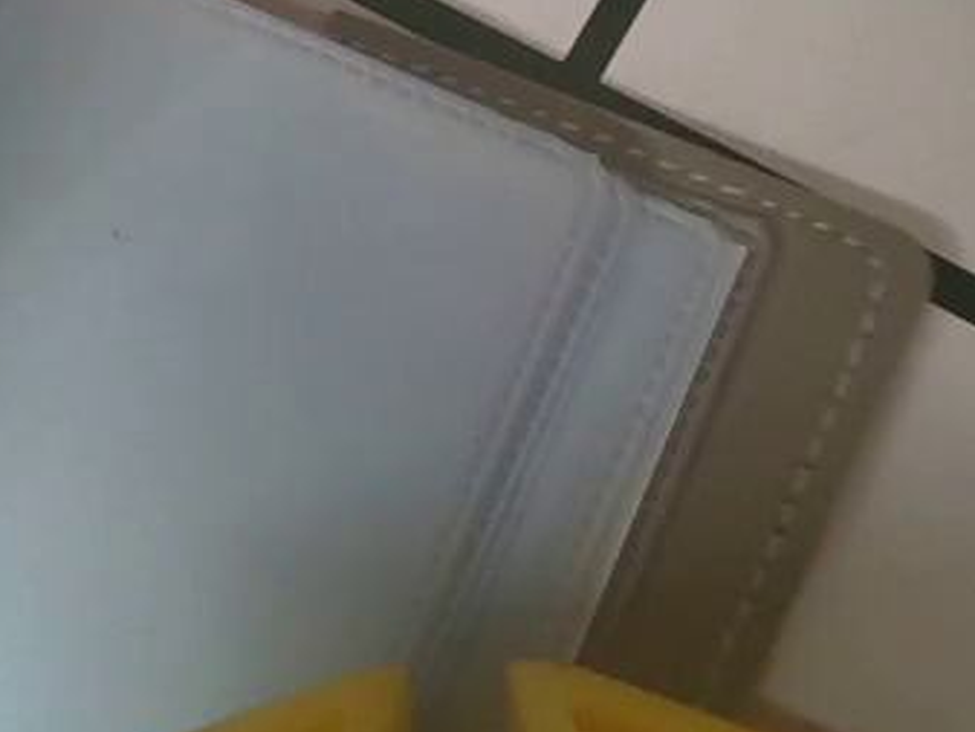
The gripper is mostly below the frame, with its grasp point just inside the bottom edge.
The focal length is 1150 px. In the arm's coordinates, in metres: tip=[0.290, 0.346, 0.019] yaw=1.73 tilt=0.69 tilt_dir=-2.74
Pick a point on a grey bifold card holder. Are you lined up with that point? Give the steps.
Grey bifold card holder: at (50, 351)
Where the gripper would land if it went straight down: (461, 723)
Gap right in the image ~ -0.035 m
Gap up in the image ~ 0.032 m
Image right, in the arm's axes = (cos(yaw), sin(yaw)) = (cos(1.73), sin(1.73)) = (-0.159, 0.987)
Image up, in the arm's axes = (-sin(yaw), cos(yaw)) = (-0.987, -0.159)
Move = gap right * image right + gap up * image up = -0.035 * (-0.159, 0.987) + 0.032 * (-0.987, -0.159) = (-0.026, -0.040) m
Goal = tip + move = (0.290, 0.346) + (-0.026, -0.040) = (0.264, 0.306) m
Length of the move = sqrt((-0.026)**2 + (-0.040)**2) = 0.048 m
Lined up (within 0.02 m)? 0.048 >= 0.02, so no
